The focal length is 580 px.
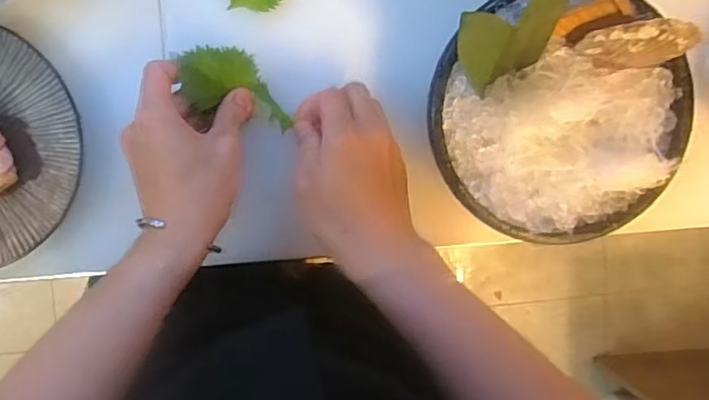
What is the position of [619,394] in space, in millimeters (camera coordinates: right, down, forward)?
(640, 472, 1594)

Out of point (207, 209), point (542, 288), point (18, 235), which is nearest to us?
point (207, 209)

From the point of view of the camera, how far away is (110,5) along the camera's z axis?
42.0cm

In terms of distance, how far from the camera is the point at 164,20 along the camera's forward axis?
436 mm

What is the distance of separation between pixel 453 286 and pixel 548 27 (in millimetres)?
183

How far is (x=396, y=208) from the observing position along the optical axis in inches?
16.23

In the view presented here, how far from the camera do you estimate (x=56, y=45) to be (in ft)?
1.34

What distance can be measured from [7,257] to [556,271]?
1371 millimetres

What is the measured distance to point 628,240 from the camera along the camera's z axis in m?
1.58

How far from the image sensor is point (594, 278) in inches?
61.99

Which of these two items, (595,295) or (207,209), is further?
(595,295)

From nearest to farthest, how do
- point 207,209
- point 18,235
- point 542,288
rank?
1. point 207,209
2. point 18,235
3. point 542,288

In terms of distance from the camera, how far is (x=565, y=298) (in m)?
1.57

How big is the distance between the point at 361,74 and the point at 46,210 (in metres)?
0.28

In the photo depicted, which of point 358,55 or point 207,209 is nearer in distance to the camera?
point 207,209

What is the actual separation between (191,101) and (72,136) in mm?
103

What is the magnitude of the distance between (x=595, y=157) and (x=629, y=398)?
1.30 meters

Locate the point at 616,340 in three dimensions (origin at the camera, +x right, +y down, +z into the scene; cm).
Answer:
(63.5, 33.9, 158.1)

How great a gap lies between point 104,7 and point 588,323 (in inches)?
57.46

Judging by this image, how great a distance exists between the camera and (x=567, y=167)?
1.490ft

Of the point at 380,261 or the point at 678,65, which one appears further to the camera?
the point at 678,65

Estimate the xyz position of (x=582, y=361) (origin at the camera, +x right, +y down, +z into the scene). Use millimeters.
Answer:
(554, 394, 1583)

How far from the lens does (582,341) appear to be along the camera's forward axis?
158.1 cm
